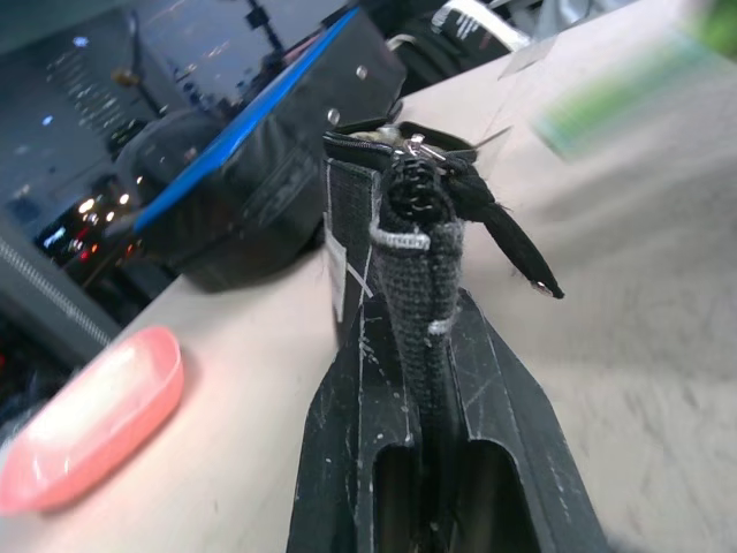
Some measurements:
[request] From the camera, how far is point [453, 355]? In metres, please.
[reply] roughly 0.07 metres
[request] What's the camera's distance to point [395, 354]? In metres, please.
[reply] roughly 0.07 metres
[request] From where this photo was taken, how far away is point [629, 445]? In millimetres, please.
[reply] roughly 150 millimetres
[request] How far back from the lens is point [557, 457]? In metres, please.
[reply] roughly 0.06 metres
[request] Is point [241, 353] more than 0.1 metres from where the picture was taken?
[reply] yes
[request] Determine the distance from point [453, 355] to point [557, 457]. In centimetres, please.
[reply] roughly 2 centimetres
